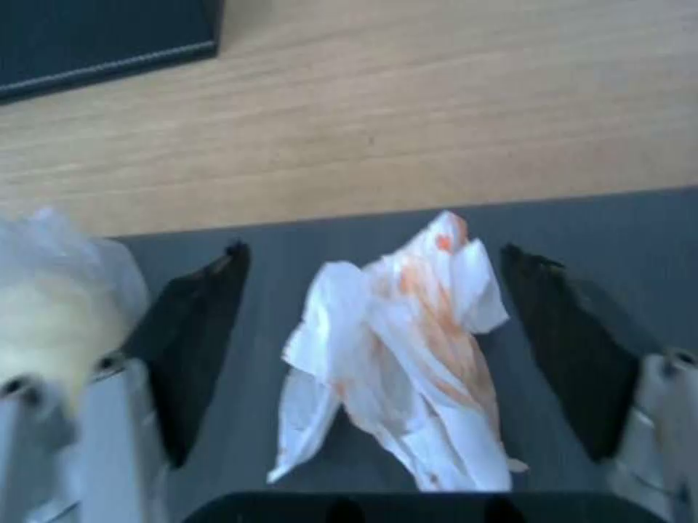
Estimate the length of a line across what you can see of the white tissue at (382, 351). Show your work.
Physical size ≈ 7.3 cm
Edge pixels: (283, 351), (480, 351)
Size in the image = 480 − 283 = 197 px
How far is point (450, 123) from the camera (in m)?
0.22
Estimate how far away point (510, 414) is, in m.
0.14
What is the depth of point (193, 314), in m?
0.09
